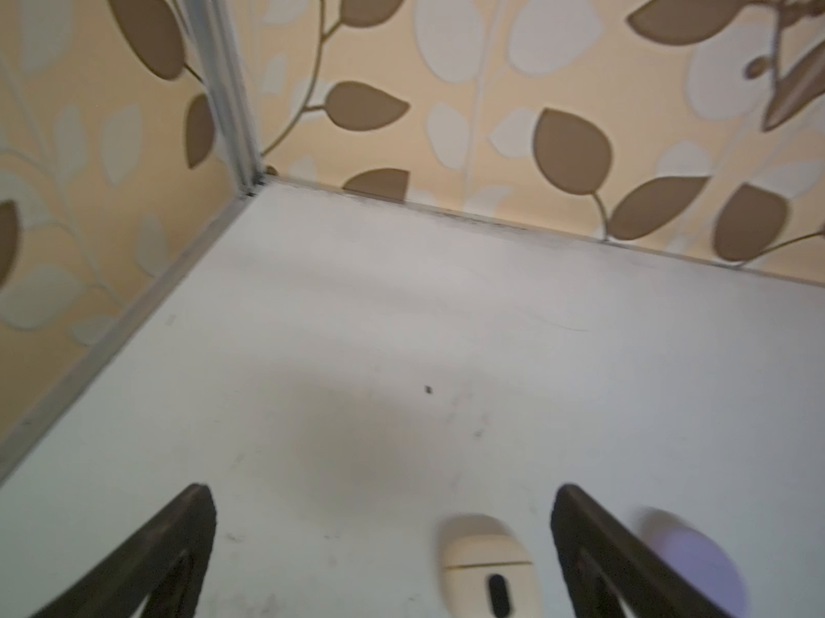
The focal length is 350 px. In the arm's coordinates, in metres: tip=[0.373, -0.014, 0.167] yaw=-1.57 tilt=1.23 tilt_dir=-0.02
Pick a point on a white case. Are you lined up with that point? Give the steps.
White case: pixel (485, 567)
Going straight down, the gripper lands at: (365, 593)
Error right in the image ≈ 0.068 m
Error up in the image ≈ 0.008 m
Image right, in the arm's axes = (cos(yaw), sin(yaw)) = (cos(-1.57), sin(-1.57)) = (0.001, -1.000)
Image up, in the arm's axes = (-sin(yaw), cos(yaw)) = (1.000, 0.001)
Move = error right × image right + error up × image up = 0.068 × (0.001, -1.000) + 0.008 × (1.000, 0.001) = (0.008, -0.068) m
Target = tip + move = (0.373, -0.014) + (0.008, -0.068) = (0.381, -0.082) m
Length of the move = √(0.008² + (-0.068)²) = 0.068 m
Lined up (within 0.02 m)? 0.068 ≥ 0.02, so no
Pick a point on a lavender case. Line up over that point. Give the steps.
Lavender case: pixel (689, 561)
Going straight down, the gripper lands at: (365, 593)
Error right in the image ≈ 0.194 m
Error up in the image ≈ 0.011 m
Image right, in the arm's axes = (cos(yaw), sin(yaw)) = (cos(-1.57), sin(-1.57)) = (0.001, -1.000)
Image up, in the arm's axes = (-sin(yaw), cos(yaw)) = (1.000, 0.001)
Move = error right × image right + error up × image up = 0.194 × (0.001, -1.000) + 0.011 × (1.000, 0.001) = (0.011, -0.194) m
Target = tip + move = (0.373, -0.014) + (0.011, -0.194) = (0.384, -0.208) m
Length of the move = √(0.011² + (-0.194)²) = 0.194 m
Lined up already (within 0.02 m)? 0.194 ≥ 0.02, so no
